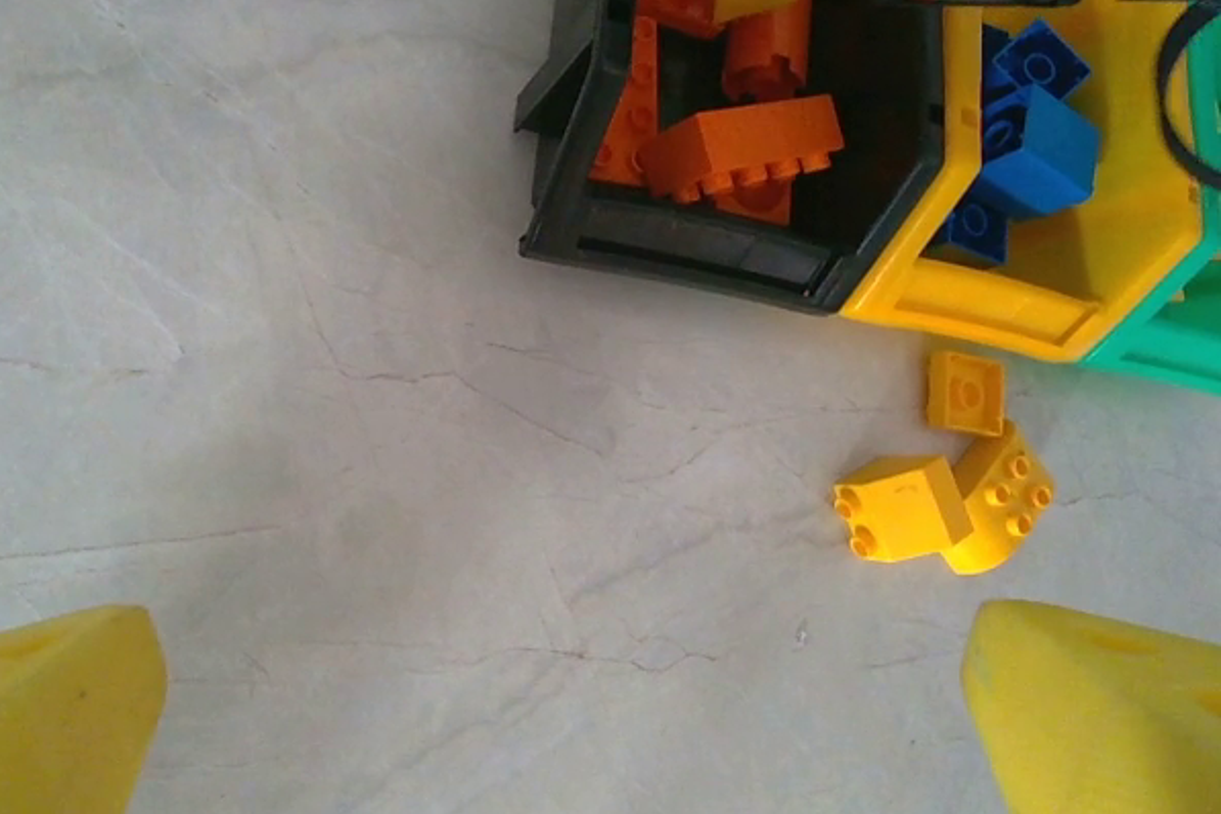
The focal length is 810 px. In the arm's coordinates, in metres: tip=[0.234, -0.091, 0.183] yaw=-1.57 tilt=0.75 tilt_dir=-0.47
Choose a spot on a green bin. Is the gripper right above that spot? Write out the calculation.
Green bin: at (1170, 360)
Going straight down, the gripper lands at: (342, 557)
Offset right in the picture ≈ 0.337 m
Offset up in the picture ≈ 0.075 m
Picture right, in the arm's axes = (cos(yaw), sin(yaw)) = (cos(-1.57), sin(-1.57)) = (0.001, -1.000)
Picture up, in the arm's axes = (-sin(yaw), cos(yaw)) = (1.000, 0.001)
Move = offset right × picture right + offset up × picture up = 0.337 × (0.001, -1.000) + 0.075 × (1.000, 0.001) = (0.075, -0.337) m
Goal = tip + move = (0.234, -0.091) + (0.075, -0.337) = (0.309, -0.428) m
Length of the move = √(0.075² + (-0.337)²) = 0.345 m
Lined up (within 0.02 m)? 0.345 ≥ 0.02, so no
